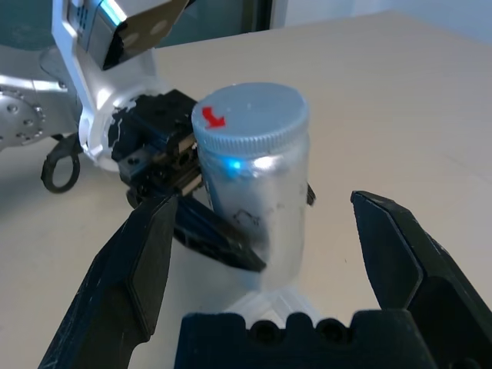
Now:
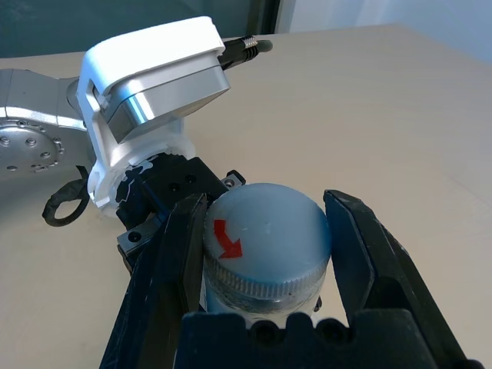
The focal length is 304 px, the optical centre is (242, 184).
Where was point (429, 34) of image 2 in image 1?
[421, 20]
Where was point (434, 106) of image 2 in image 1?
[429, 89]
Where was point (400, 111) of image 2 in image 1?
[394, 96]
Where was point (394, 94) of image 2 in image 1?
[388, 80]
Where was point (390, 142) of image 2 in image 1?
[385, 128]
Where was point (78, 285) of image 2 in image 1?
[72, 286]
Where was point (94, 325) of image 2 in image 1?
hidden
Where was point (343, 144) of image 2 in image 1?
[336, 132]
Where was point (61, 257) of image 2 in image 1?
[56, 260]
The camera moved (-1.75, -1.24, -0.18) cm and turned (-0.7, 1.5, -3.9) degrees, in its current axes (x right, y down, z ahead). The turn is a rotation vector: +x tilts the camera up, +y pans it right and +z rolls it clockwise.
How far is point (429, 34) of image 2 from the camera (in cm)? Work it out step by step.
Same point in image 1: (421, 20)
Lens distortion: small
Corrected for the turn = (421, 20) rotated by (0.7, -1.5, 3.9) degrees = (422, 30)
Parallax in x = 422 - 429 = -7 px, too small to triangulate
Depth: about 86.6 cm
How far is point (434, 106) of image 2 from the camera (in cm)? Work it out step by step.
Same point in image 1: (429, 89)
Lens distortion: small
Corrected for the turn = (429, 89) rotated by (0.7, -1.5, 3.9) degrees = (425, 99)
Parallax in x = 425 - 434 = -9 px, too small to triangulate
Depth: about 56.1 cm
